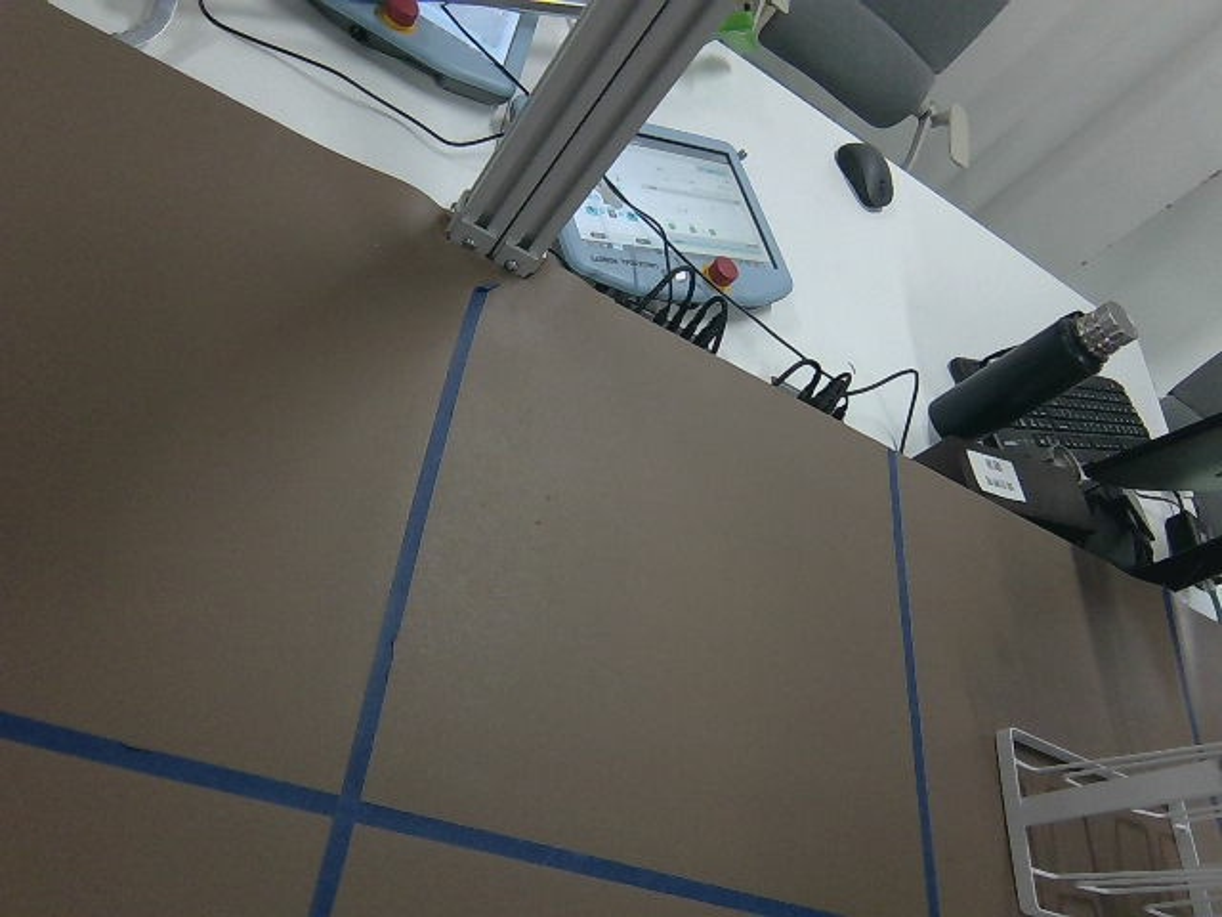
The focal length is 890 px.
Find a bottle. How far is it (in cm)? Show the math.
Pixel: (1075, 344)
Edges: (1016, 346), (1047, 399)
Apparent span = sqrt((1047 - 1016)^2 + (399 - 346)^2) = 61 px
Real span ≈ 6.6 cm
Depth = focal length * real span / apparent span = 890 * 6.6 / 61 = 96.3 cm
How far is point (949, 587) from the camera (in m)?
0.748
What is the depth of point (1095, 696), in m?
0.791
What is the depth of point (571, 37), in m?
0.490
